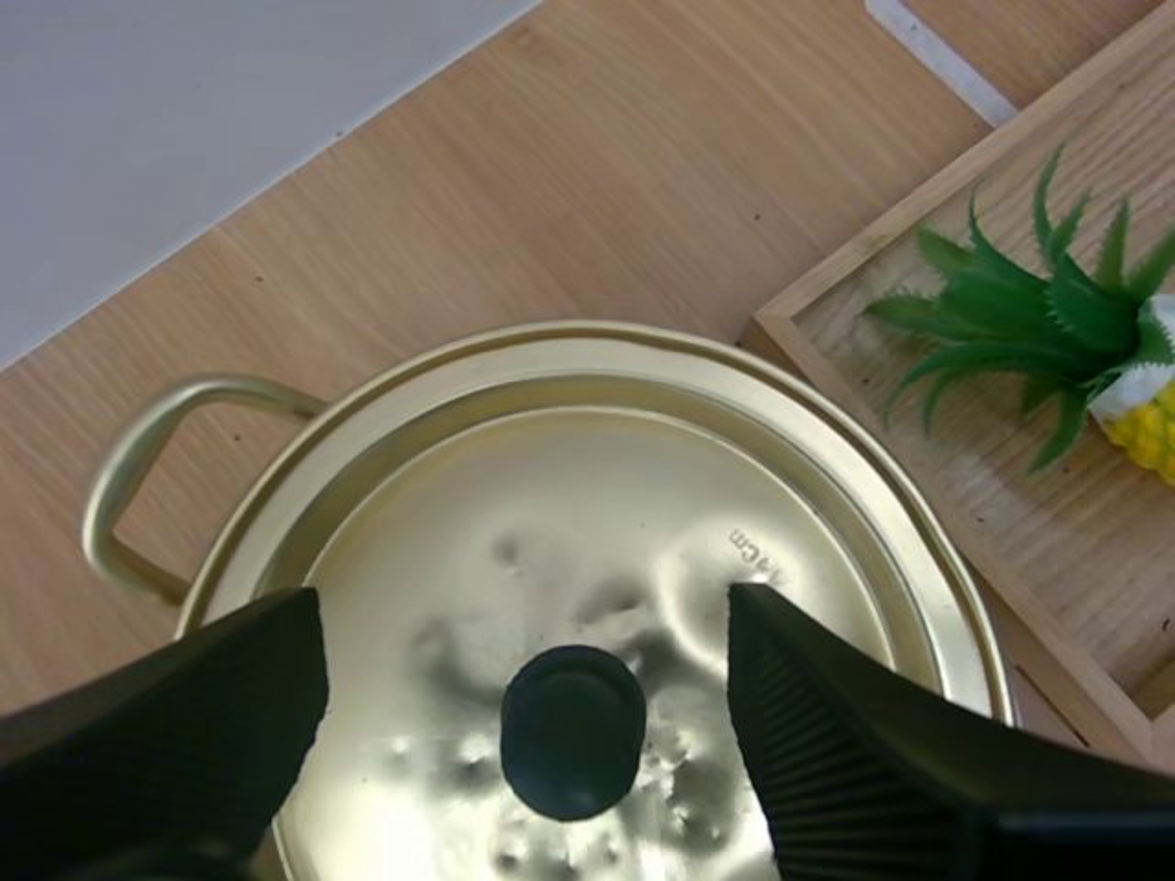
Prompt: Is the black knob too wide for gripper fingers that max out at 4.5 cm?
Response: no

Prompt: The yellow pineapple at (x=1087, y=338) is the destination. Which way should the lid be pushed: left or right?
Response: right

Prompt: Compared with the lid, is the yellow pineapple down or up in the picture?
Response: up

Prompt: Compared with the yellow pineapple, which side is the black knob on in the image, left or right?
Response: left

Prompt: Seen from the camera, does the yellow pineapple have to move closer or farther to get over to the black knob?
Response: closer

